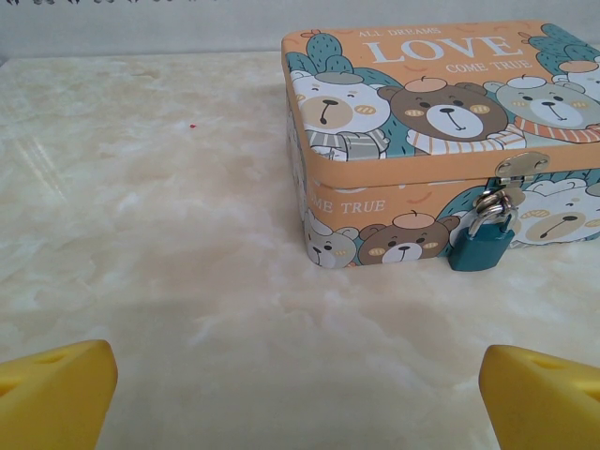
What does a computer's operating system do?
It manages the computer's hardware and lets other programs run on it.
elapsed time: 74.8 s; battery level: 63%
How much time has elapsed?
74.8 s
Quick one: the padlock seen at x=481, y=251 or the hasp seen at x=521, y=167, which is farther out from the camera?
Looking at the hasp seen at x=521, y=167 and the padlock seen at x=481, y=251, the one further back is the padlock.
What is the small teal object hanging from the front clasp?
A padlock
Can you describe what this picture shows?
A box decorated with cartoon bears sits closed on a pale marbled surface, with two yellow gripper fingers at the bottom corners of the view.
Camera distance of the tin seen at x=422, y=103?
From the lens, the tin seen at x=422, y=103 is about 16.5 centimeters away.
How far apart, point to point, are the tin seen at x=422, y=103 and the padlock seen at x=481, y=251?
The real-world distance between the tin seen at x=422, y=103 and the padlock seen at x=481, y=251 is approximately 7.8 centimeters.
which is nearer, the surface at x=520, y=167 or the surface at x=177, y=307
Between the surface at x=520, y=167 and the surface at x=177, y=307, the one closer to the camera is the surface at x=520, y=167.
